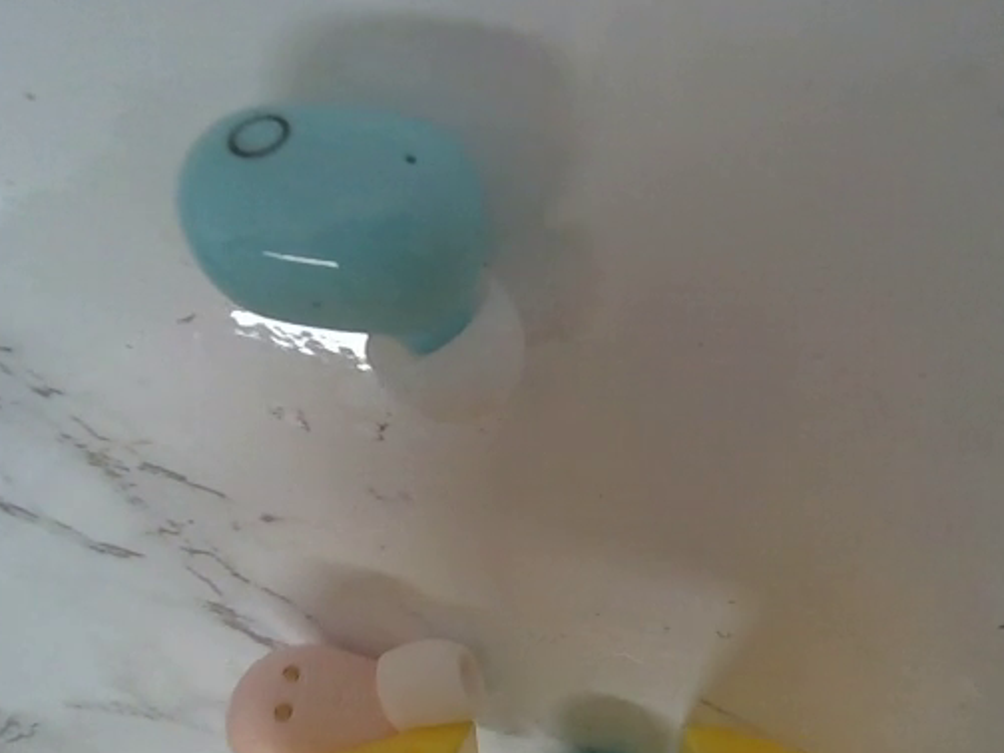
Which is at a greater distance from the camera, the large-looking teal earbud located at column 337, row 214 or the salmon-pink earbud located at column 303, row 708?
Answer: The salmon-pink earbud
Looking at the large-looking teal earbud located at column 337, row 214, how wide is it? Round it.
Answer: Approximately 2 centimetres
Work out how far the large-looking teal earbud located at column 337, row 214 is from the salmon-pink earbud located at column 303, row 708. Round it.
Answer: Approximately 6 centimetres
